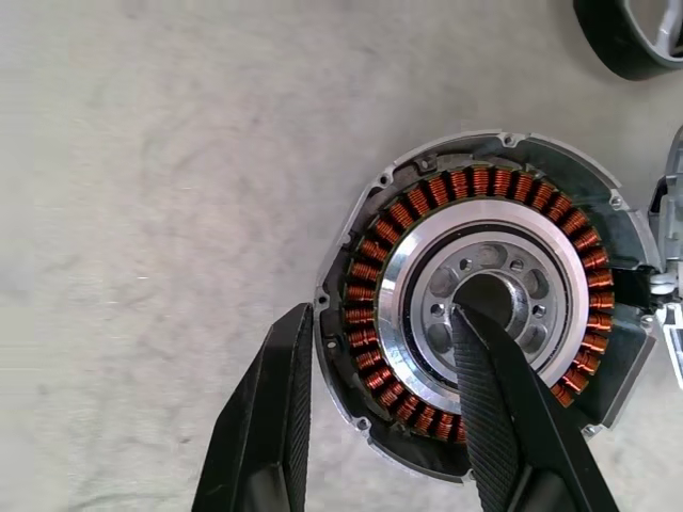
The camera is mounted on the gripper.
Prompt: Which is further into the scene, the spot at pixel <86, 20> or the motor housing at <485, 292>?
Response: spot at pixel <86, 20>

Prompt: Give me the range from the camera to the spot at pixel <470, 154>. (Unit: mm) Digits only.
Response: 113

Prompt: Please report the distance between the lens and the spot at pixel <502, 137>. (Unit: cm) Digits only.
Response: 10.9

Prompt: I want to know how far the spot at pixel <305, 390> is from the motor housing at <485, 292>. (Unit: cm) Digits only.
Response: 5.7

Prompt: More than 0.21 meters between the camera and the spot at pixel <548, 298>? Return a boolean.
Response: false

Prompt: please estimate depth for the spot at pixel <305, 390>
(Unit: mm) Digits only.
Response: 80

